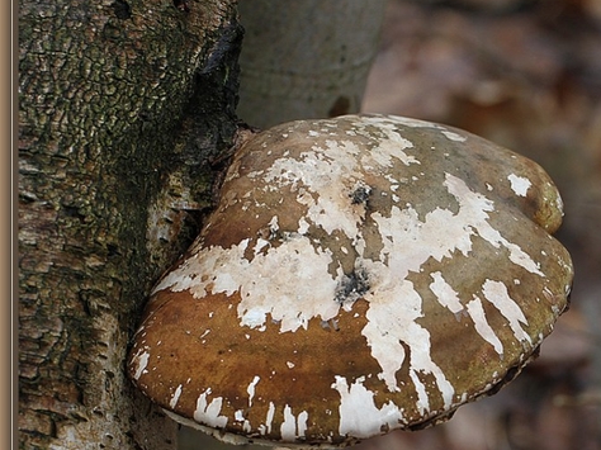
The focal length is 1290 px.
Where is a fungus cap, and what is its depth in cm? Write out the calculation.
Pixel: (356, 285)
Endpoints: (132, 373), (562, 205)
Apparent size = sqrt((562 - 132)^2 + (373 - 205)^2) = 462 px
Real size: about 15.0 cm
Distance = focal length * real size / apparent size = 1290 * 15.0 / 462 = 41.9 cm
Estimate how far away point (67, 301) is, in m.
0.404
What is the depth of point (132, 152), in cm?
42.1
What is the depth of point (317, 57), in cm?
60.0
